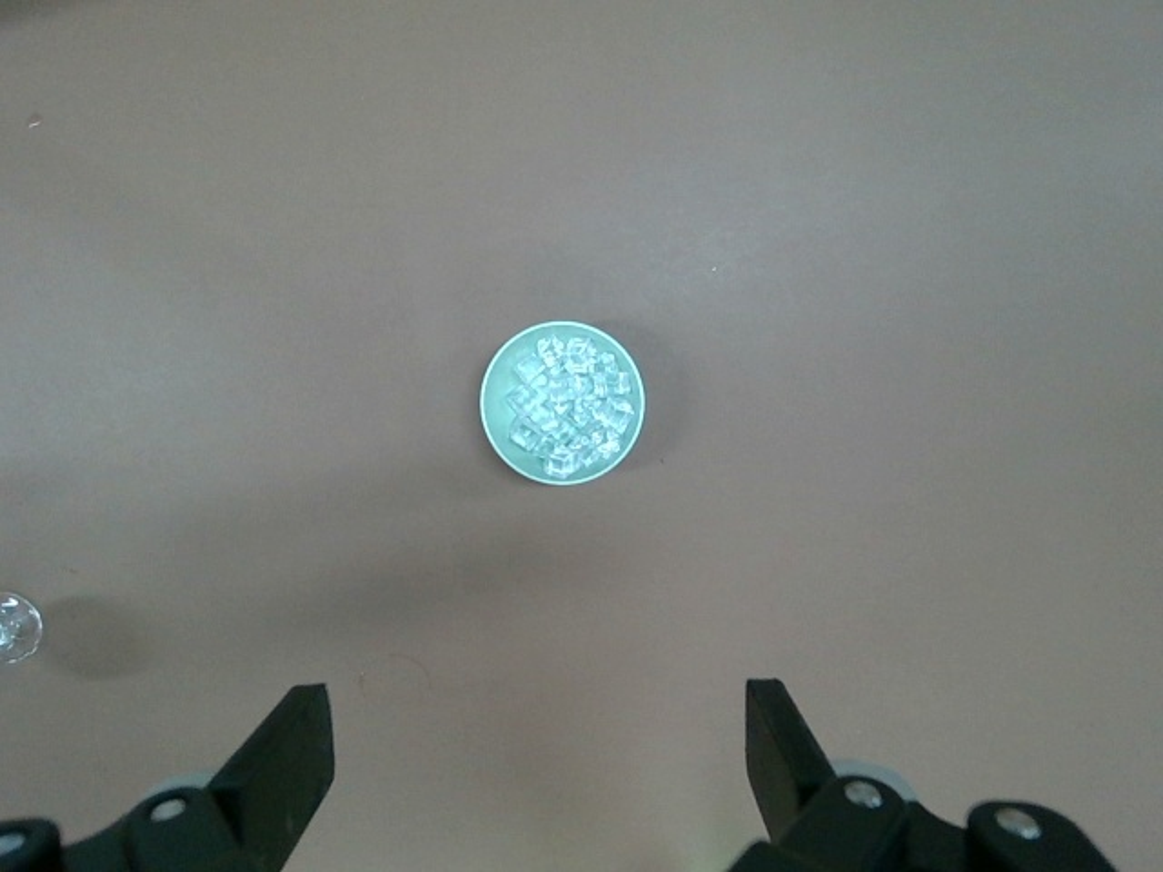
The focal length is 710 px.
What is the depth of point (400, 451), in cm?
63.1
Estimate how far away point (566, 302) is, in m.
0.613
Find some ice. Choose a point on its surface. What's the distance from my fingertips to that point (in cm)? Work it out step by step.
Where the fingertips would meet: at (539, 694), depth ≈ 16.4 cm
Ice: at (571, 404), depth ≈ 59.1 cm
Ahead = object depth - fingertip depth = 59.1 - 16.4 = 42.7 cm
Right of the fingertips ≈ -0.1 cm
Down from the fingertips ≈ -8.9 cm
Total distance = √(ahead² + right² + down²) = √(42.7² + (-0.1)² + (-8.9)²) = 43.6 cm
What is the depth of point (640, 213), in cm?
60.2
